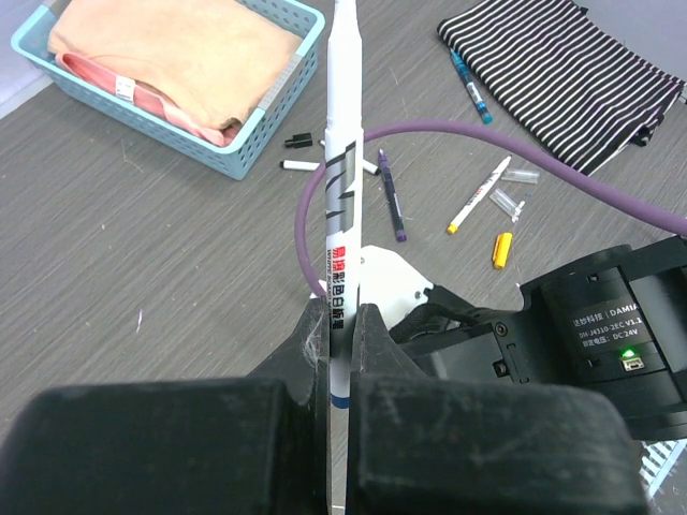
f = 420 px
Input: Calculate the distance from the spot at pixel (82, 225) to the spot at pixel (663, 352). (Unit: cm)
Output: I get 54.2 centimeters.
Input: Estimate how far the spot at pixel (22, 247) lies from the spot at pixel (670, 118) in the physical scene. (Unit: cm)
Output: 81.3 centimeters
Input: At what distance from the camera does the spot at pixel (235, 35) appear, in cm?
Output: Its depth is about 48.4 centimeters.
Input: What's the camera-distance offset of the spot at pixel (22, 247) beyond the spot at pixel (663, 352), in cm?
Output: The spot at pixel (22, 247) is farther by 30.6 centimeters.
Input: How far into the scene is the spot at pixel (670, 118), counting from the camera, in cm?
Output: The spot at pixel (670, 118) sits about 53.9 centimeters away.
Input: what is distance of the spot at pixel (308, 88) to the camera
(Unit: cm)
Output: Close to 54.4 centimeters.
Input: Depth ordering question: the spot at pixel (82, 225) in front of the spot at pixel (654, 245) relative to the camera? Yes or no?
Output: No.
Input: From the spot at pixel (654, 245), how far is the spot at pixel (308, 88), in cm?
Output: Best guess: 46.3 centimeters.
